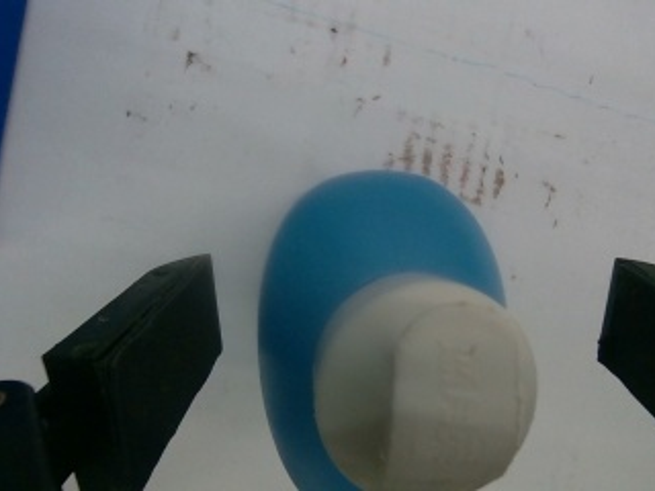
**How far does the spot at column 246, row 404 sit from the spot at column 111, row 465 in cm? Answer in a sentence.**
Taking depth into account, the spot at column 111, row 465 and the spot at column 246, row 404 are 19.3 cm apart.

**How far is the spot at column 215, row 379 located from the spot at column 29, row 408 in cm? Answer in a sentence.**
The straight-line distance between the spot at column 215, row 379 and the spot at column 29, row 408 is 19.6 cm.

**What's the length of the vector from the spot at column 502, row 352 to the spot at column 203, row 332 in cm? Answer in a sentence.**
The actual distance between the spot at column 502, row 352 and the spot at column 203, row 332 is close to 6.4 cm.

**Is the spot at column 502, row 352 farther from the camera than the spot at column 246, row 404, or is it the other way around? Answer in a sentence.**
Between the spot at column 502, row 352 and the spot at column 246, row 404, the object deeper in the scene is the spot at column 246, row 404.

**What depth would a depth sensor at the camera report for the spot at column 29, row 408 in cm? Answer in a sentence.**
The spot at column 29, row 408 has a depth from the camera of 6.1 cm.

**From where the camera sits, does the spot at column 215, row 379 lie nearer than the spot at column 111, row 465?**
No.

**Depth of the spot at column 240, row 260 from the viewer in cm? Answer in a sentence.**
The camera is separated from the spot at column 240, row 260 by 24.5 cm.

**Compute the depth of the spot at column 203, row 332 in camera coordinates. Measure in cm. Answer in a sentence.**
In camera coordinates, the spot at column 203, row 332 has a depth of 9.5 cm.

